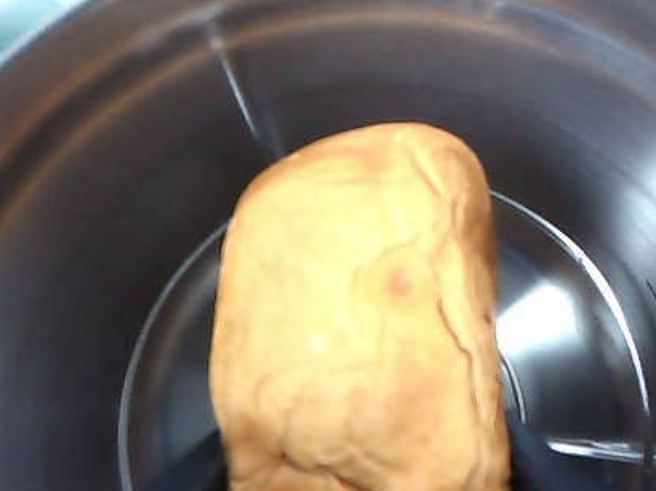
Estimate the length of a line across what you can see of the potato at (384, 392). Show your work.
Actual span ≈ 3.9 cm
Edges: (212, 405), (501, 384)
Span in pixels = √((501 - 212)² + (405 - 384)²) = 290 px
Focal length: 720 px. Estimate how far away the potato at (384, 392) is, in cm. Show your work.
Distance from the camera = focal length · actual span / span in pixels = 720 · 3.9 / 290 = 9.7 cm
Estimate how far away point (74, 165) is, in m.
0.122
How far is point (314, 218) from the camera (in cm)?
9.7
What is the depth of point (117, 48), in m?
0.113
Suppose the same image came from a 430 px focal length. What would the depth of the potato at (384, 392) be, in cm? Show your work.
Distance from the camera = focal length · actual span / span in pixels = 430 · 3.9 / 290 = 5.8 cm
